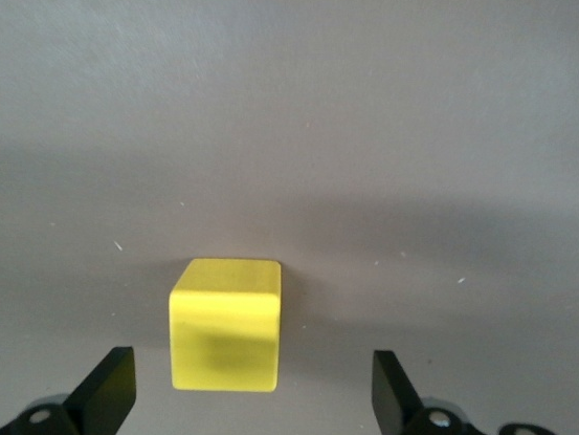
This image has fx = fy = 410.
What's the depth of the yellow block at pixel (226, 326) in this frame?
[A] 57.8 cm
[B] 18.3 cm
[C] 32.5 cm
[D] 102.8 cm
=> B
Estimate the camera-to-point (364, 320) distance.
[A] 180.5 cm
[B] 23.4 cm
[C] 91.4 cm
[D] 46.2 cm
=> B
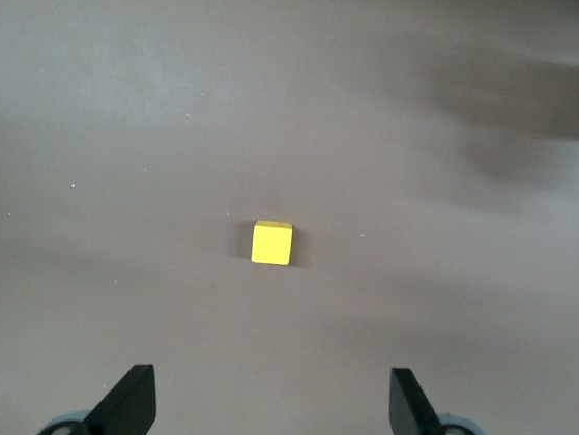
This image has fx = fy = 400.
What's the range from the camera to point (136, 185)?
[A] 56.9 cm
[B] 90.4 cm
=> A
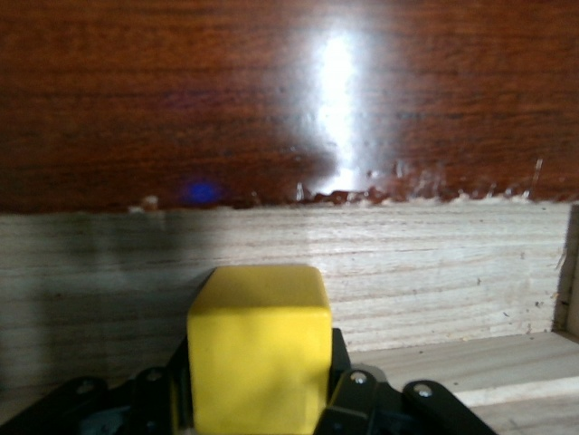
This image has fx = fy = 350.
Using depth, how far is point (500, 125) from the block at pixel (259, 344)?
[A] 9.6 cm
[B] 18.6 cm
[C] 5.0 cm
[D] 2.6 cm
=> A
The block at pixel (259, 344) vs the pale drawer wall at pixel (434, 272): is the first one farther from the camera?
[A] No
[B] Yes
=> A
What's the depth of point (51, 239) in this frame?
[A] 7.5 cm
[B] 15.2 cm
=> B
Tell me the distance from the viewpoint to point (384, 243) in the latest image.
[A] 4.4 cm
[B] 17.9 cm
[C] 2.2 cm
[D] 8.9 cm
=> B
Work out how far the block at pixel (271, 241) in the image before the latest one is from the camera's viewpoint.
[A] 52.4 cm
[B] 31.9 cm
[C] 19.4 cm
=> A
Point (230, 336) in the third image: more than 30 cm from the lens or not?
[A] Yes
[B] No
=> B
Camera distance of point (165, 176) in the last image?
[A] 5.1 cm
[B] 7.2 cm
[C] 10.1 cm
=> B
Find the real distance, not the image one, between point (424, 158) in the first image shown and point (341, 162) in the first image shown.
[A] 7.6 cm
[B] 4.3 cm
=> B
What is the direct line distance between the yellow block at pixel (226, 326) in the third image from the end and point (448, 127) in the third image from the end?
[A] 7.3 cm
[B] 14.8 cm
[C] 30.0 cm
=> B
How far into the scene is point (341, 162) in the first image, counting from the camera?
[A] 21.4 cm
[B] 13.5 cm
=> A
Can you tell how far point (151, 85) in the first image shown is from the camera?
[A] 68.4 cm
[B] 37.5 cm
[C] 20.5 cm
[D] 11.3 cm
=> C
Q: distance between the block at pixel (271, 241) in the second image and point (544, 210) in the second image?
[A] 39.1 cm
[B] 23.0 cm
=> A
